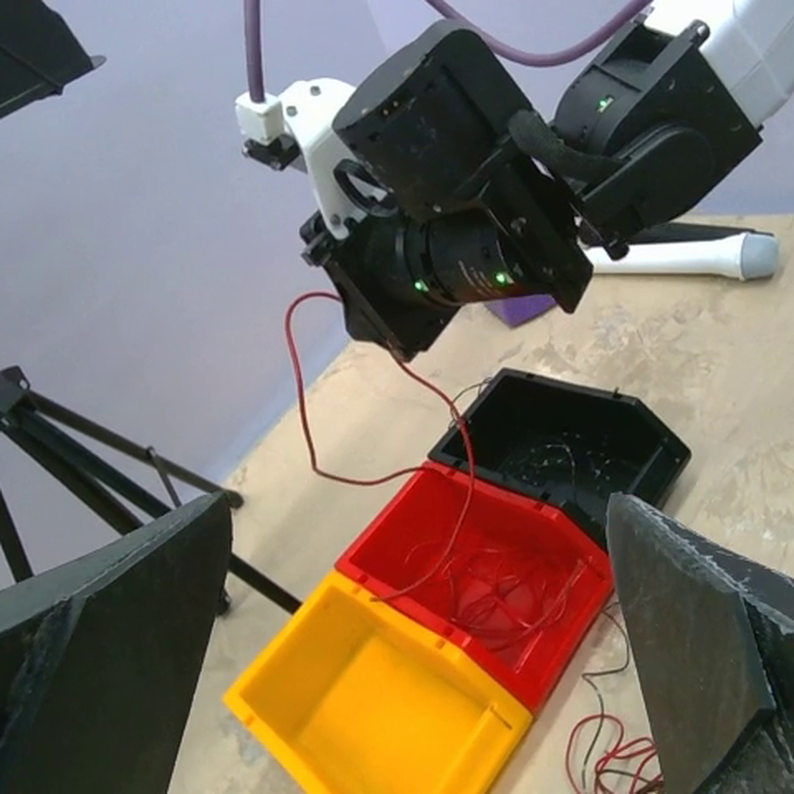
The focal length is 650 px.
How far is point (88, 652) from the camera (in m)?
0.088
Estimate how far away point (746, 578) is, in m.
0.093
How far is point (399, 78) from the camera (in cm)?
24.9
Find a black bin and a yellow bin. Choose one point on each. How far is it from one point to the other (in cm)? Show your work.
Black bin: pixel (558, 442), depth ≈ 61.3 cm
Yellow bin: pixel (363, 702), depth ≈ 49.7 cm
Offset across the image ≈ 25.8 cm
Depth offset = 61.3 − 49.7 = 11.6 cm
Distance = √(offset across the image² + depth offset²) = √(25.8² + 11.6²) = 28.3 cm
